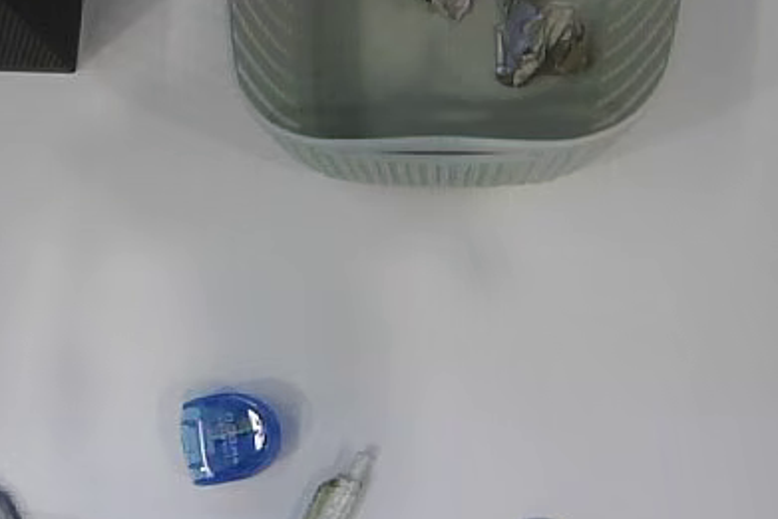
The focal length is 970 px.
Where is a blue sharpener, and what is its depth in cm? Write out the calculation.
Location: (229, 436)
Opposite edges: (182, 438), (285, 438)
Apparent size = 285 - 182 = 103 px
Physical size ≈ 4.3 cm
Depth = focal length · physical size / apparent size = 970 · 4.3 / 103 = 40.5 cm
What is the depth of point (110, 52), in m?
0.45
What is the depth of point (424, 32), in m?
0.42
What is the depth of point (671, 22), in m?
0.32
